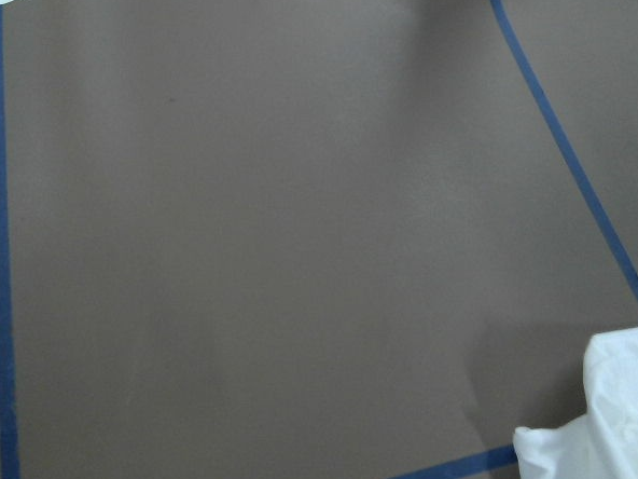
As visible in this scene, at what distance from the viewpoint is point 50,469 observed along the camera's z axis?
0.883ft

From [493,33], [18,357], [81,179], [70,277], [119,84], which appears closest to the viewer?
[18,357]

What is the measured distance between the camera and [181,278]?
316mm

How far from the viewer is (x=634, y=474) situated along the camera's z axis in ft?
0.952

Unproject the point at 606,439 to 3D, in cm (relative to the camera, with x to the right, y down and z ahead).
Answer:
(16.9, 11.8, 29.7)

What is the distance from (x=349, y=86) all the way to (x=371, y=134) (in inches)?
1.78

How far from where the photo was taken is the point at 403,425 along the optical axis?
0.959 ft

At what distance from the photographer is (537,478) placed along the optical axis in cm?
28.5

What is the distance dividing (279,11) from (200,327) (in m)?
0.264

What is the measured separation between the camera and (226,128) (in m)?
0.361

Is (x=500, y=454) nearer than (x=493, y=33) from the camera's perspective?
Yes

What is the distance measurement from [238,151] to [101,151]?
94mm

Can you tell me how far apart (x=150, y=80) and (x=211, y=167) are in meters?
0.089

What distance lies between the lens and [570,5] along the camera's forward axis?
43.5cm

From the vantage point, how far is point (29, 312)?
0.300m

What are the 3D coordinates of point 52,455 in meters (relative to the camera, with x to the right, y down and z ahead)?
(-0.146, 0.119, 0.272)

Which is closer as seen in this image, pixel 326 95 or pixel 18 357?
pixel 18 357

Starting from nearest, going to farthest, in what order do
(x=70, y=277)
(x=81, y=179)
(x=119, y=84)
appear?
(x=70, y=277) → (x=81, y=179) → (x=119, y=84)

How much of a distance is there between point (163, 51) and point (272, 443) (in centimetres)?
29.4

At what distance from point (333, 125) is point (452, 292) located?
0.482ft

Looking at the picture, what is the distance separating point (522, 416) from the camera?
30.0cm

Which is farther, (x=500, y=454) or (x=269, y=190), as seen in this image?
(x=269, y=190)

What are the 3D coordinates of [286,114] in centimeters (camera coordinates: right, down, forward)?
(-2.4, -9.2, 37.0)
